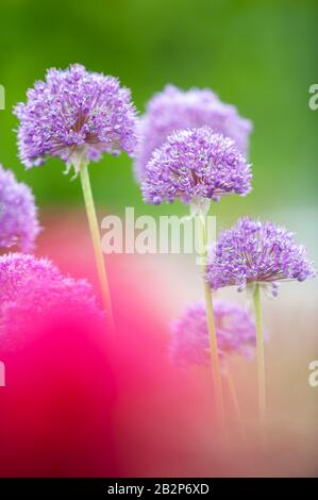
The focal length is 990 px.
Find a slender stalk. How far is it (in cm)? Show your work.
Position in the image: (213, 334)
Edge pixels: (200, 217), (221, 426)
Size in pixels = sqrt((221 - 200)^2 + (426 - 217)^2) = 210 px
Actual size ≈ 18.0 cm
Depth = focal length * actual size / size in pixels = 990 * 18.0 / 210 = 84.9 cm
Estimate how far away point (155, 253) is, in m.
0.995
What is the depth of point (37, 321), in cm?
76.2
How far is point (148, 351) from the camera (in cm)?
77.1
